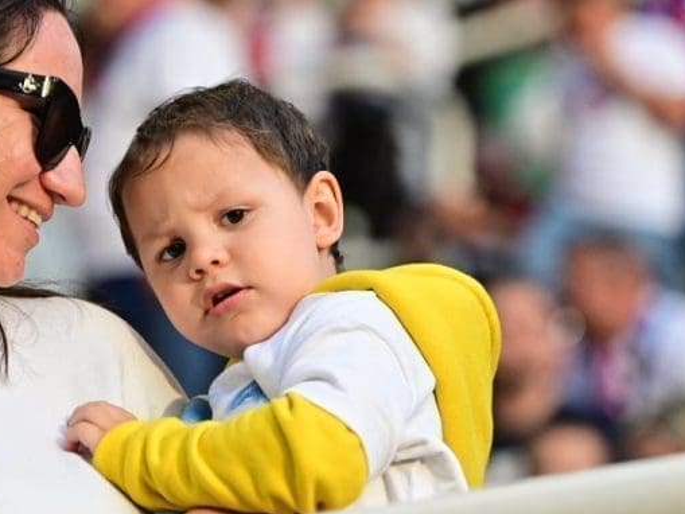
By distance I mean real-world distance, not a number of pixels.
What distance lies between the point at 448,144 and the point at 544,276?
3.02 m

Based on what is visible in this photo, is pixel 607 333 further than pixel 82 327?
Yes

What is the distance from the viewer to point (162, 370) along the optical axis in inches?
122

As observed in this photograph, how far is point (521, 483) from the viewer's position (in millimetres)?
2021

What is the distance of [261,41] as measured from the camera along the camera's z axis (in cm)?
1254

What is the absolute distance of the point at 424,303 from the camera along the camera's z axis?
280 centimetres

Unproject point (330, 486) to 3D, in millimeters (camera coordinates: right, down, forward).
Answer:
(-11, 218, 2584)

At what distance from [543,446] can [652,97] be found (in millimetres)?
2981

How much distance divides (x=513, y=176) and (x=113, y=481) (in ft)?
28.4

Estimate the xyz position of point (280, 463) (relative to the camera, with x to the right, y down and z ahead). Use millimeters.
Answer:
(-59, 197, 2601)

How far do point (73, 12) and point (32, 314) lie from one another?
34cm

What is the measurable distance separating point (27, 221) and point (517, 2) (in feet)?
30.9

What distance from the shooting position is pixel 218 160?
290 cm

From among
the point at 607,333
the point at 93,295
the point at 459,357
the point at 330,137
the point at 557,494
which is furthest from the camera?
the point at 330,137

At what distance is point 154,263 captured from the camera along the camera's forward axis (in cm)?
296

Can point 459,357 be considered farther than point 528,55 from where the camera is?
No

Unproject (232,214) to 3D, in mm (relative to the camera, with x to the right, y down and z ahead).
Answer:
(-118, -45, 2905)

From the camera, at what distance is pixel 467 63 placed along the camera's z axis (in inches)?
486

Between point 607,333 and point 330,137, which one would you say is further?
point 330,137

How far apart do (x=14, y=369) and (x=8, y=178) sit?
0.21 metres

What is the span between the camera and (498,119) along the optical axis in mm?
12222

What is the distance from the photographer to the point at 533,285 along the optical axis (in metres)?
7.96

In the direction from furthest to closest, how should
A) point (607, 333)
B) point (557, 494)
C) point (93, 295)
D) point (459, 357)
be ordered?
point (607, 333) > point (93, 295) > point (459, 357) > point (557, 494)
